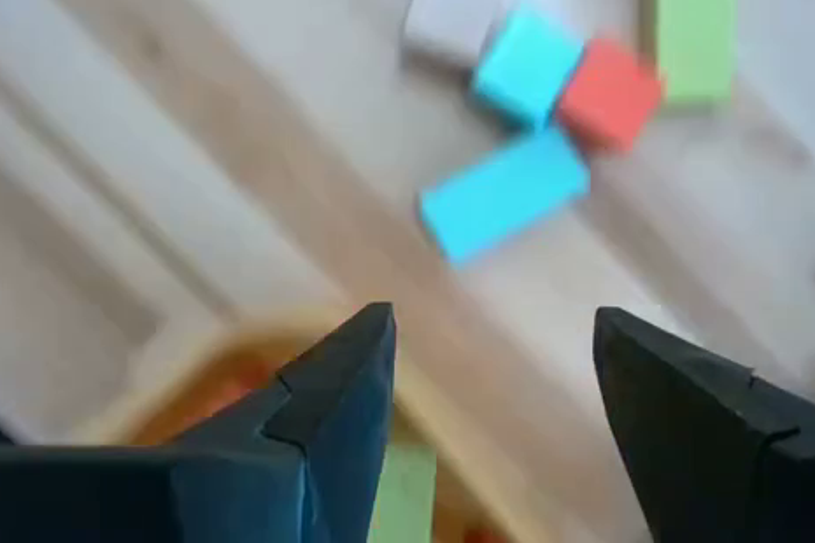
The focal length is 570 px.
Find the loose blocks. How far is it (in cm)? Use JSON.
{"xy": [528, 70], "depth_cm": 19.1}
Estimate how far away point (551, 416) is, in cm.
23.8
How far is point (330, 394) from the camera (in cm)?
6.8
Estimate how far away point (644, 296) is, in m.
0.232
